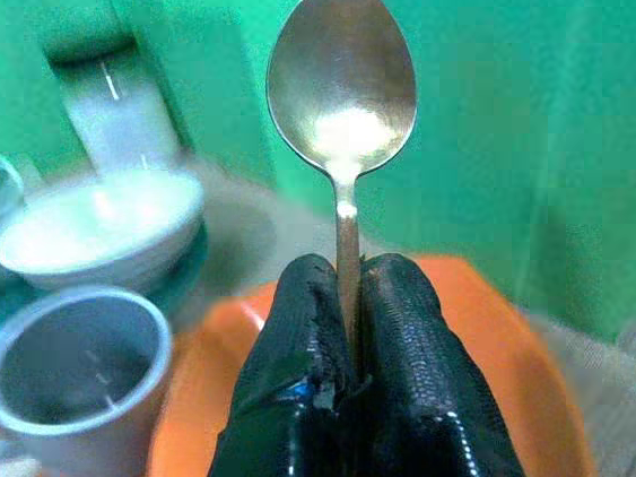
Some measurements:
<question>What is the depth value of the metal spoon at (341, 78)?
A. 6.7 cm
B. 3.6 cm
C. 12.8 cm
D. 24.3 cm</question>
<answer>C</answer>
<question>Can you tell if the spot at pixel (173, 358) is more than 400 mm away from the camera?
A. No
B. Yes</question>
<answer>A</answer>
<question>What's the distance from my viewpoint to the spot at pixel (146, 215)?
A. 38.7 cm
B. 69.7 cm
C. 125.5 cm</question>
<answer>A</answer>
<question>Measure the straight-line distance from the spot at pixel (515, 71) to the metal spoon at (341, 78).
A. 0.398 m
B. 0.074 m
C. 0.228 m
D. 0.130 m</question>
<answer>D</answer>
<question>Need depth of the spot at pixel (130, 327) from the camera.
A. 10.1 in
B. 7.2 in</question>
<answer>A</answer>
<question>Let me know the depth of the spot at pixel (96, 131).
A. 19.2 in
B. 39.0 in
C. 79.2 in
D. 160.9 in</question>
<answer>A</answer>
